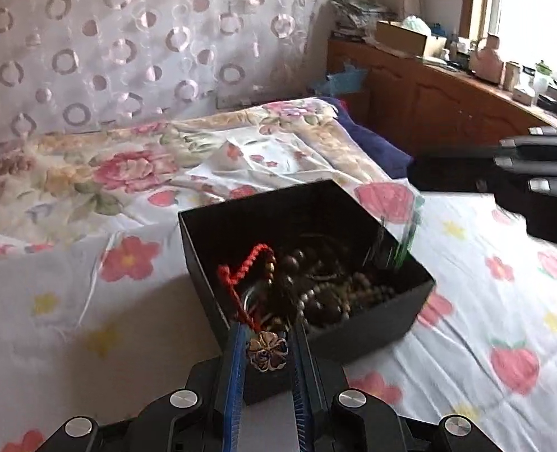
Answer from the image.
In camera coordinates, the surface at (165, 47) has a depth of 1.7 m.
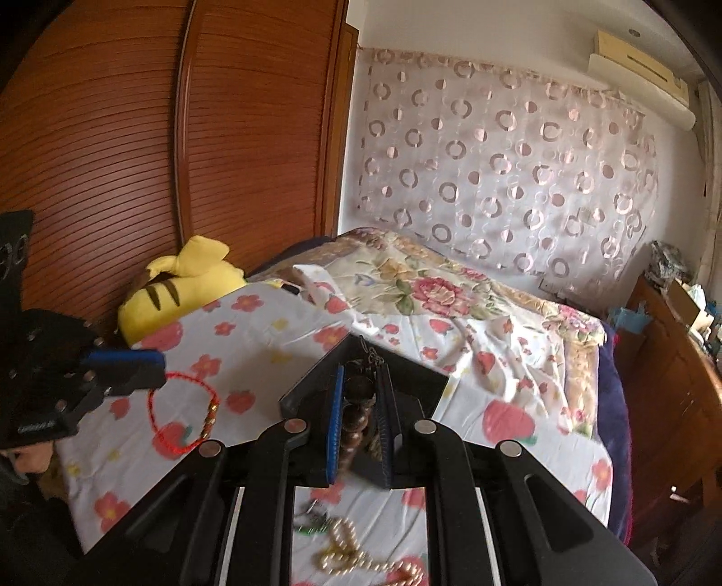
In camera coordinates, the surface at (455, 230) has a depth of 1.9 m.
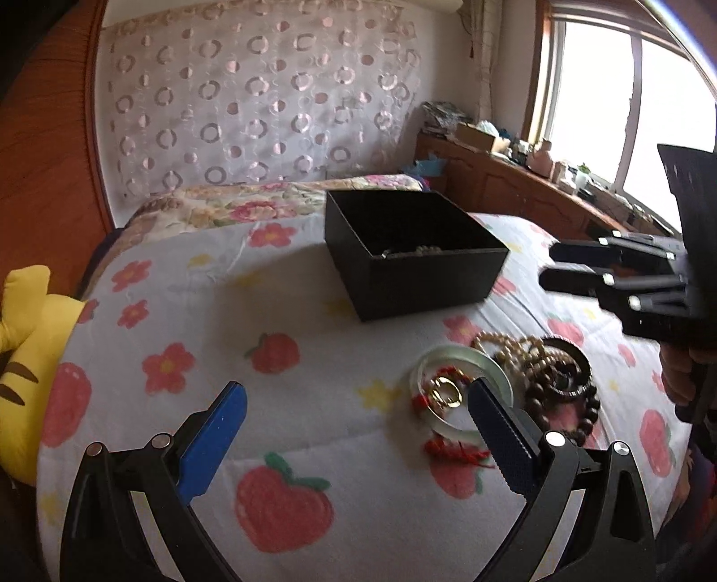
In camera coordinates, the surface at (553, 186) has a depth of 1.1 m.
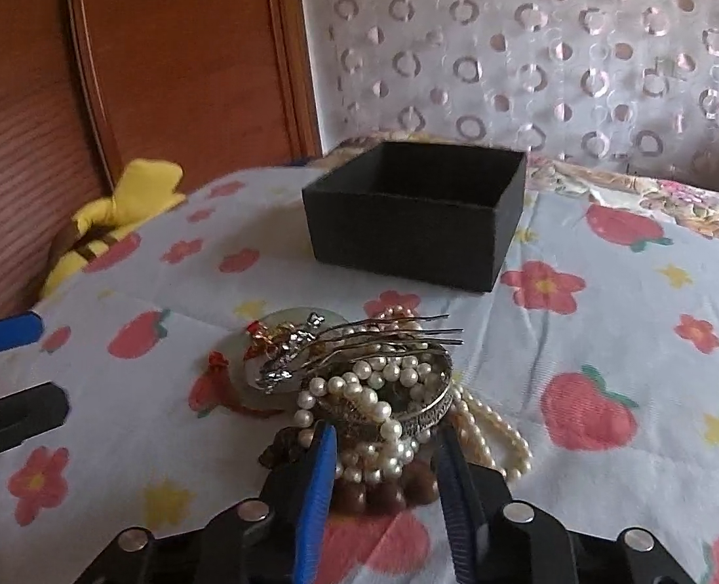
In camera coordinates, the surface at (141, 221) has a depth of 0.7 m.
